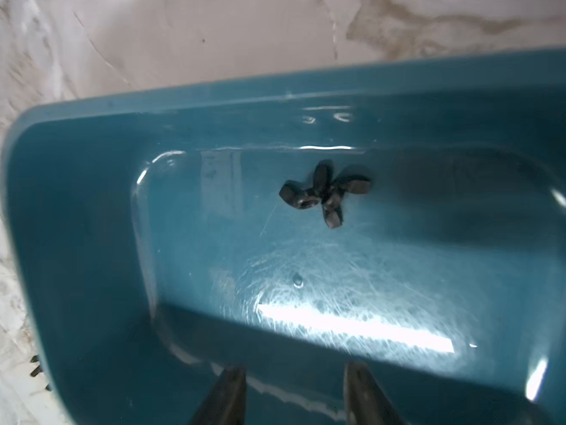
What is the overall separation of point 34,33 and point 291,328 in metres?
0.249

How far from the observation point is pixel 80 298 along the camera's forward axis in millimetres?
165

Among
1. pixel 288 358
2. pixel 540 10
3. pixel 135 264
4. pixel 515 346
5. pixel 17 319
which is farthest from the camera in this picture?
pixel 17 319

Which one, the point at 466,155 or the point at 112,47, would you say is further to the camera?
the point at 112,47

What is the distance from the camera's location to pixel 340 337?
14.7 cm

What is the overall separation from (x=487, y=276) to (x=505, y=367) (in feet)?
0.127

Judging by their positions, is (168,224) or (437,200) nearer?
(437,200)

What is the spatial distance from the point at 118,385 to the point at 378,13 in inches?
8.85

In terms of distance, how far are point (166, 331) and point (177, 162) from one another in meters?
0.109

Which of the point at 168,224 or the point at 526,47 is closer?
the point at 526,47

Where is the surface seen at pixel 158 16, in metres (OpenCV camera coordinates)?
(-0.066, -0.097, 0.157)

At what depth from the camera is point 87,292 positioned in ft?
0.550

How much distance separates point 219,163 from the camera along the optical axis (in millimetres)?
154

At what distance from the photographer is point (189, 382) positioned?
7.30 inches

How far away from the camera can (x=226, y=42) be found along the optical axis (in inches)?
5.63

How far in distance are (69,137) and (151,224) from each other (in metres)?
0.069

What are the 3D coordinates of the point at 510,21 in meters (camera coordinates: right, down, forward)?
(0.078, -0.061, 0.095)

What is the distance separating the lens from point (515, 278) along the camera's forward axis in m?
0.107

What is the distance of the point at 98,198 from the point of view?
165 millimetres

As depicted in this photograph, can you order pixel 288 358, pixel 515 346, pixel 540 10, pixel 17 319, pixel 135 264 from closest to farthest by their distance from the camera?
pixel 540 10, pixel 515 346, pixel 288 358, pixel 135 264, pixel 17 319

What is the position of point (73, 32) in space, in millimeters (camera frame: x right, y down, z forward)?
(-132, -105, 187)

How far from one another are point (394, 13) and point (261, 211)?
9.8cm

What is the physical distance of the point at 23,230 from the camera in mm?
142
